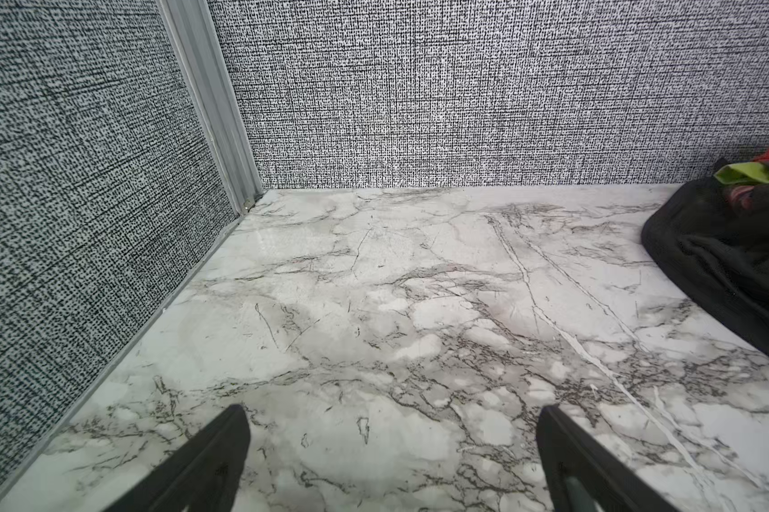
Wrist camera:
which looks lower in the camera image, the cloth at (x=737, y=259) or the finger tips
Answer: the finger tips
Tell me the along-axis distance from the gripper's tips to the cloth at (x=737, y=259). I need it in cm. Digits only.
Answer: 15.8
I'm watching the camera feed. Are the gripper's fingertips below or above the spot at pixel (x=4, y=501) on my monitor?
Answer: above
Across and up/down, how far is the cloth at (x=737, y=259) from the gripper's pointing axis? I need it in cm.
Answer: right: 29.5; down: 3.3
